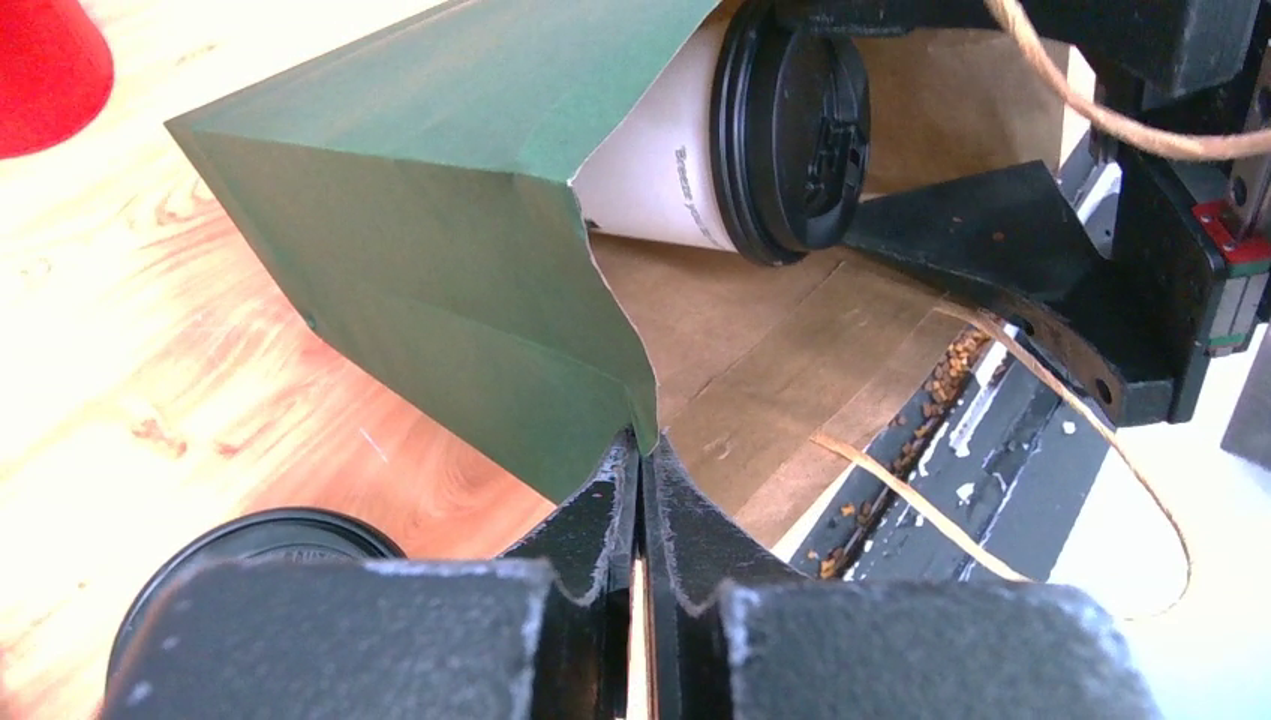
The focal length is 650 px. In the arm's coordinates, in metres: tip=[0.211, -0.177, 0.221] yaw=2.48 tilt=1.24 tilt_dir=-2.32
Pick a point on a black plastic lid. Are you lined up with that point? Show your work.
Black plastic lid: pixel (792, 89)
Where the gripper would land if lowered straight down: (539, 526)
Error right in the image ≈ 0.044 m
Error up in the image ≈ 0.110 m
Image right, in the arm's axes = (cos(yaw), sin(yaw)) = (cos(2.48), sin(2.48)) = (-0.789, 0.614)
Image up, in the arm's axes = (-sin(yaw), cos(yaw)) = (-0.614, -0.789)
Move = error right × image right + error up × image up = 0.044 × (-0.789, 0.614) + 0.110 × (-0.614, -0.789) = (-0.102, -0.060) m
Goal = tip + move = (0.211, -0.177) + (-0.102, -0.060) = (0.109, -0.237) m
Distance to move = √((-0.102)² + (-0.060)²) = 0.118 m
Lined up (within 0.02 m)? 0.118 ≥ 0.02, so no
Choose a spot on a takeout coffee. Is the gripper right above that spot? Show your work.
Takeout coffee: pixel (726, 171)
Where the gripper would land if lowered straight down: (539, 526)
Error right in the image ≈ 0.027 m
Error up in the image ≈ 0.087 m
Image right, in the arm's axes = (cos(yaw), sin(yaw)) = (cos(2.48), sin(2.48)) = (-0.789, 0.614)
Image up, in the arm's axes = (-sin(yaw), cos(yaw)) = (-0.614, -0.789)
Move = error right × image right + error up × image up = 0.027 × (-0.789, 0.614) + 0.087 × (-0.614, -0.789) = (-0.075, -0.052) m
Goal = tip + move = (0.211, -0.177) + (-0.075, -0.052) = (0.136, -0.229) m
Distance to move = √((-0.075)² + (-0.052)²) = 0.091 m
Lined up (within 0.02 m)? 0.091 ≥ 0.02, so no
